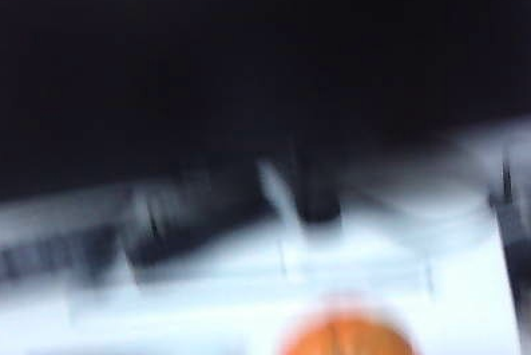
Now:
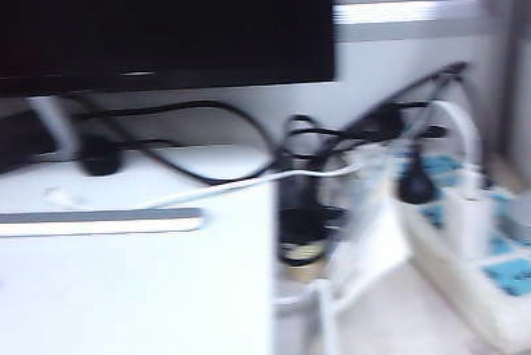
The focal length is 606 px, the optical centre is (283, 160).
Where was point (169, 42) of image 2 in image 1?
[375, 94]
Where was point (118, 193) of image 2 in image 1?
[339, 244]
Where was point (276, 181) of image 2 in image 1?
[502, 222]
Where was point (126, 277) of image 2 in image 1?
hidden
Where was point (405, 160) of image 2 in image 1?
out of view
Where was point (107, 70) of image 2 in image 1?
[319, 129]
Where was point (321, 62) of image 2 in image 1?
out of view
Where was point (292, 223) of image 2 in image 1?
[525, 264]
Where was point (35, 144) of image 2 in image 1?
[258, 200]
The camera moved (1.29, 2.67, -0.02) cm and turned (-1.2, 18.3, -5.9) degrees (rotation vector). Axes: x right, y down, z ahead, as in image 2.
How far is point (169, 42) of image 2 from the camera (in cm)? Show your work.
In image 1: (375, 94)
Lens distortion: small
With the camera's turn undone = (375, 94) rotated by (1.2, -18.3, 5.9) degrees = (187, 81)
Shift in y = 81 - 42 = 39 px
Pixels from centre = 81 - 160 = -79 px
Depth = (focal length * move down - pixels from centre * move ahead) / shift = (606 * 2.67 - (-79) * (-0.02)) / 39 = (1618.02 - 1.58) / 39 = 1616.44 / 39 = 41.4 cm
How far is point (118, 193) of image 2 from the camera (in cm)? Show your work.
In image 1: (339, 244)
Lens distortion: small
With the camera's turn undone = (339, 244) rotated by (1.2, -18.3, 5.9) degrees = (135, 228)
Shift in y = 228 - 193 = 35 px
Pixels from centre = 228 - 160 = 68 px
Depth = (focal length * move down - pixels from centre * move ahead) / shift = (606 * 2.67 - 68 * (-0.02)) / 35 = (1618.02 - (-1.36)) / 35 = 1619.38 / 35 = 46.3 cm
